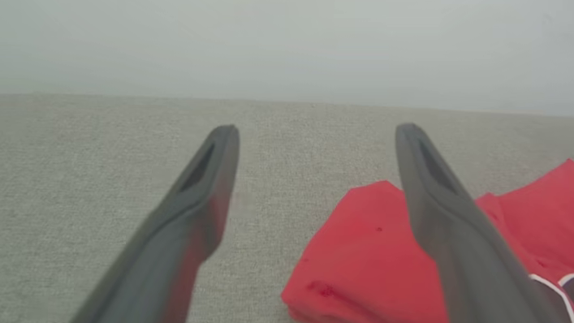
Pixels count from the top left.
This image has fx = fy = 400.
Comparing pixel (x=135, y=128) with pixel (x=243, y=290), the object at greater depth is pixel (x=135, y=128).
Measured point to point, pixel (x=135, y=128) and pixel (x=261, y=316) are 9.5 inches apart.
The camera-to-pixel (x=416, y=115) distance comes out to 18.3 inches.
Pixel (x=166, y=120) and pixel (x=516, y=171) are 14.1 inches apart.
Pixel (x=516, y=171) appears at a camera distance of 14.6 inches.
